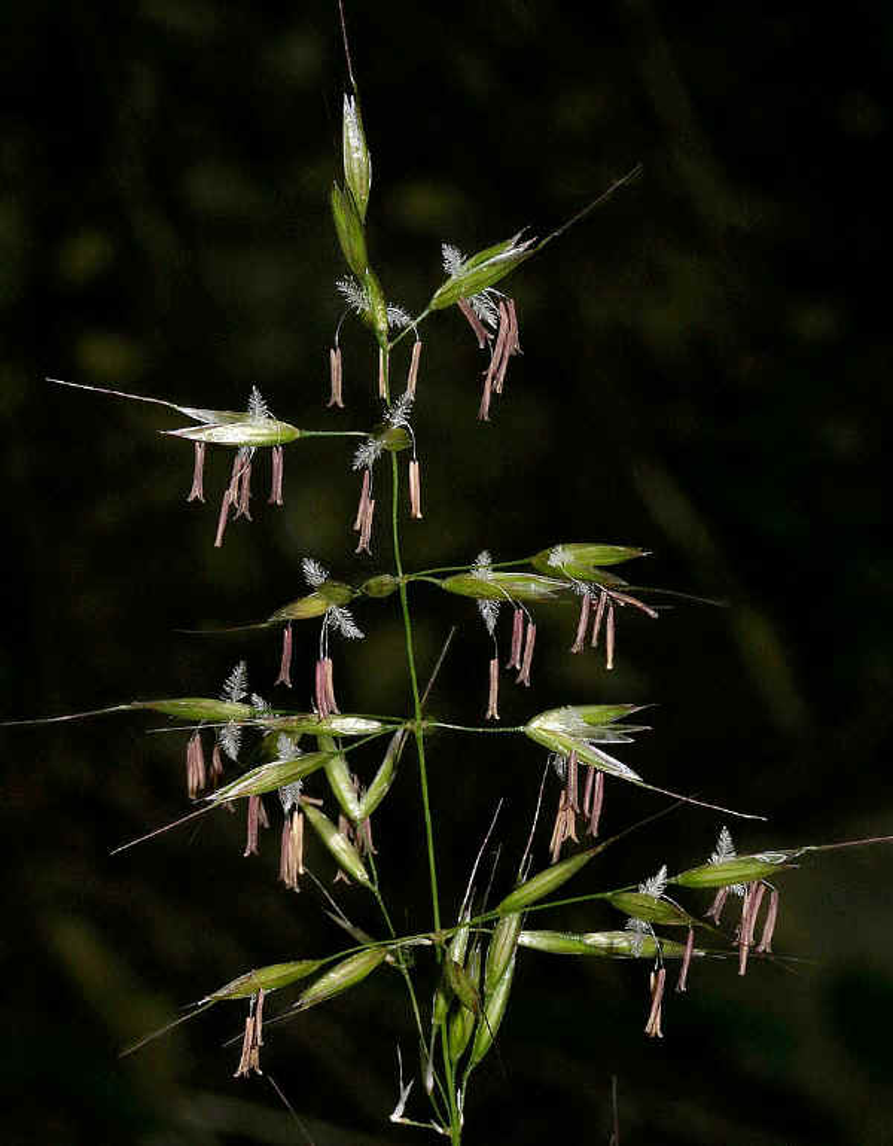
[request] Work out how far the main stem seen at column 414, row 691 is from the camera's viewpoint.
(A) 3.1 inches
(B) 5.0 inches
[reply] B
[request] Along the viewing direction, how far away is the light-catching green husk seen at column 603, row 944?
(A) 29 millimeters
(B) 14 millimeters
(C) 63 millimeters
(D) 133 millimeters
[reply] D
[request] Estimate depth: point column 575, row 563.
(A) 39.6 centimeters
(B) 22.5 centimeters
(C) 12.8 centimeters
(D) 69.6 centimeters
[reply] C
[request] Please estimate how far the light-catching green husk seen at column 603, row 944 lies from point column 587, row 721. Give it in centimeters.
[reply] 1.6 centimeters
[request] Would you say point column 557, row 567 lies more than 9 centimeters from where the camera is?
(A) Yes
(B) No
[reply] A
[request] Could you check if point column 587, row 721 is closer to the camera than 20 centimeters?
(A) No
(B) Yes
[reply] B
